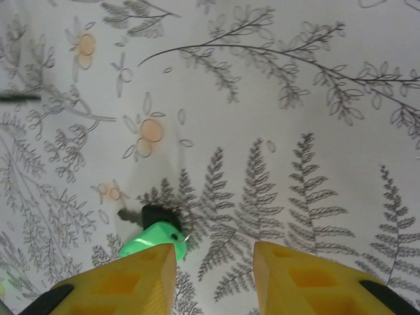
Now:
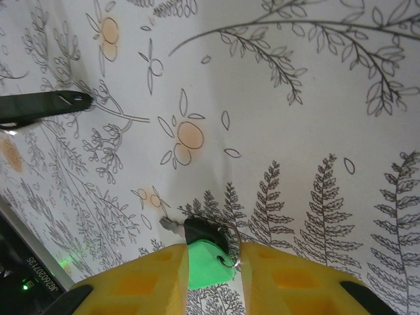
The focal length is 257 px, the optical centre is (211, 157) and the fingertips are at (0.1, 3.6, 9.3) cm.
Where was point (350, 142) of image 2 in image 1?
[270, 128]
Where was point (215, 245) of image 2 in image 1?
[170, 224]
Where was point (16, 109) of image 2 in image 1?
out of view
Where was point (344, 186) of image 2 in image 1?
[269, 162]
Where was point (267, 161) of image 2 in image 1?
[213, 147]
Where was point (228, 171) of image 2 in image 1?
[182, 159]
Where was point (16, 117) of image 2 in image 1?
out of view
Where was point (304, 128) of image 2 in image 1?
[239, 120]
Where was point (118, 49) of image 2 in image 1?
[92, 60]
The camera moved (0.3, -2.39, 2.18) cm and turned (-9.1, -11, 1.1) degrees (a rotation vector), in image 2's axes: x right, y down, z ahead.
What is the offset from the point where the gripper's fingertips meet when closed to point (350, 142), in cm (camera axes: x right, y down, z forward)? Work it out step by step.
Same point in image 1: (270, 128)
Lens distortion: small
Corrected for the turn = (270, 128) rotated by (9.1, 11, -1.1) degrees = (327, 80)
Shift in y = 80 - 142 = -62 px
Pixels from centre = 80 - 157 = -77 px
Depth = (focal length * move down - pixels from centre * move ahead) / shift = (257 * (-2.39) - (-77) * 2.18) / (-62) = (-614.23 - (-167.86)) / (-62) = -446.37 / (-62) = 7.2 cm
Right of the camera = (x - centre x) * depth / focal length = (350 - 211) * 7.2 / 257 = 3.9 cm
Down from the camera = (y - centre y) * depth / focal length = (142 - 157) * 7.2 / 257 = -0.4 cm
From the fingertips = (right, down, depth) - fingertips = (3.9, -0.4, 7.2) - (0.1, 3.6, 9.3) = (3.8, -4.0, -2.1) cm
Is that point where the fingertips would close? no
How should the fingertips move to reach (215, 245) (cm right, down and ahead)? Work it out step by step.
Same point in image 1: (170, 224)
Lens distortion: small
Corrected for the turn = (170, 224) rotated by (9.1, 11, -1.1) degrees = (221, 181)
Shift in y = 181 - 245 = -64 px
Pixels from centre = 181 - 157 = 24 px
Depth = (focal length * move down - pixels from centre * move ahead) / shift = (257 * (-2.39) - 24 * 2.18) / (-64) = (-614.23 - 52.32) / (-64) = -666.55 / (-64) = 10.4 cm
Right of the camera = (x - centre x) * depth / focal length = (215 - 211) * 10.4 / 257 = 0.2 cm
Down from the camera = (y - centre y) * depth / focal length = (245 - 157) * 10.4 / 257 = 3.6 cm
From the fingertips = (right, down, depth) - fingertips = (0.2, 3.6, 10.4) - (0.1, 3.6, 9.3) = (0.1, 0.0, 1.1) cm
Is that point where the fingertips would close? maybe
